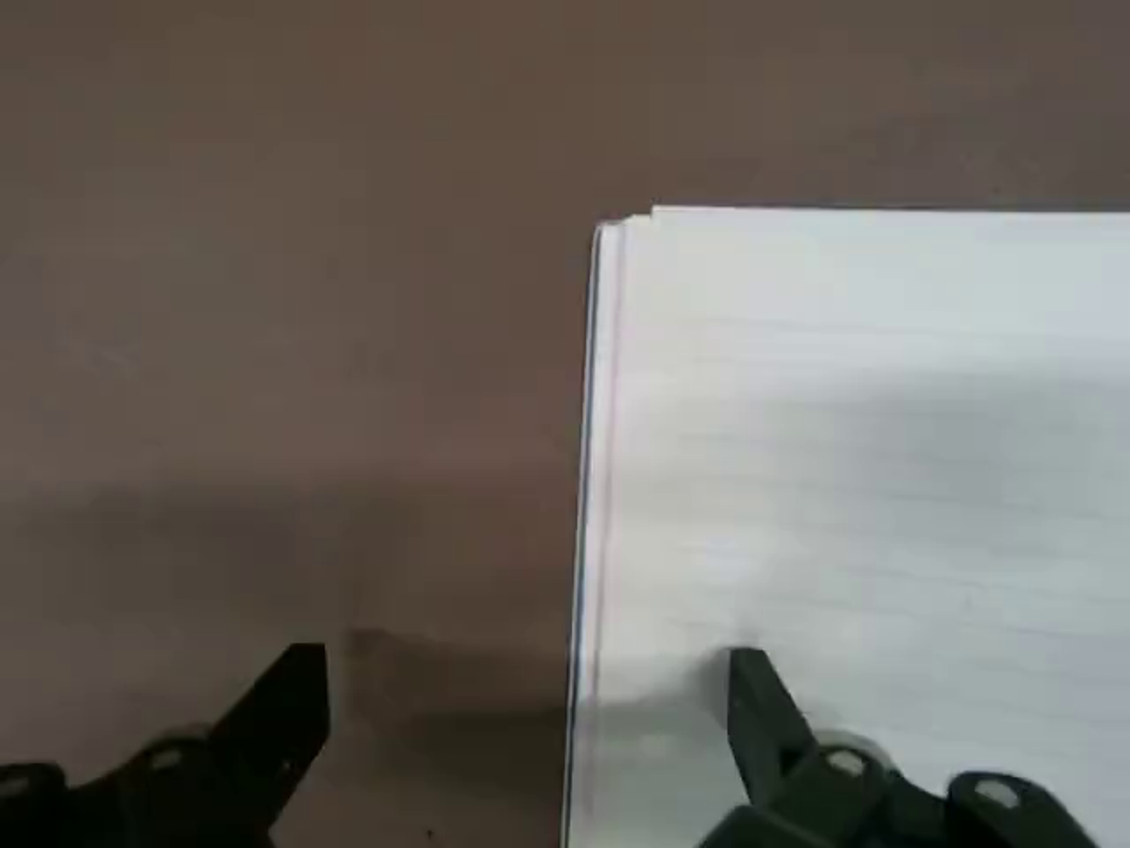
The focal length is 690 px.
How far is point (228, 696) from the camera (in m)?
0.16
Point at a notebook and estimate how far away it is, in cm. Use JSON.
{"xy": [857, 416], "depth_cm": 14.0}
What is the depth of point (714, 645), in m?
0.14
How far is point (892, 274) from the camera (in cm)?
13.8
